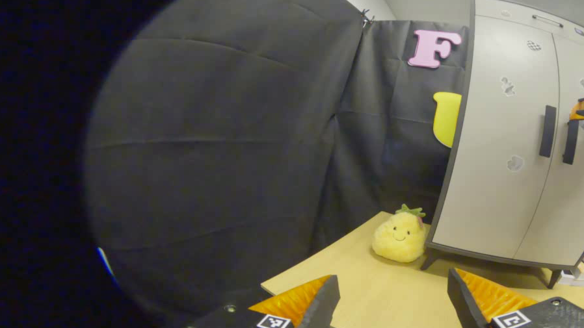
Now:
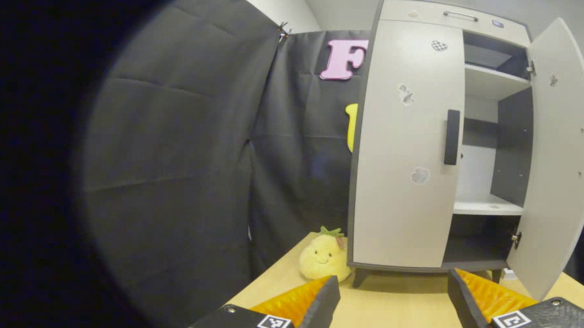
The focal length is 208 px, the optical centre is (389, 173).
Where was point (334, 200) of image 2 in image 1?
[413, 181]
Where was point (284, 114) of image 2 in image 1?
[372, 95]
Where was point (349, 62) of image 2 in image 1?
[436, 52]
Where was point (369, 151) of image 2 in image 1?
[469, 136]
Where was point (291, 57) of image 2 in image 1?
[378, 42]
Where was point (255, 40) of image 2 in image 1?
[340, 23]
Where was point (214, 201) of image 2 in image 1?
[292, 169]
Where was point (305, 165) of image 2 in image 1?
[389, 146]
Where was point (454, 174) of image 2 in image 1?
[546, 165]
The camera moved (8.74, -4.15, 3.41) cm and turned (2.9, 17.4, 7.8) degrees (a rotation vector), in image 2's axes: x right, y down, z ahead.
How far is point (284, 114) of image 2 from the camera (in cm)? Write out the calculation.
Same point in image 1: (372, 95)
Lens distortion: too large to triangulate
Estimated depth ≈ 96.9 cm
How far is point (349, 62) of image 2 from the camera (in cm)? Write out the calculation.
Same point in image 1: (436, 52)
Lens distortion: too large to triangulate
Estimated depth ≈ 99.6 cm
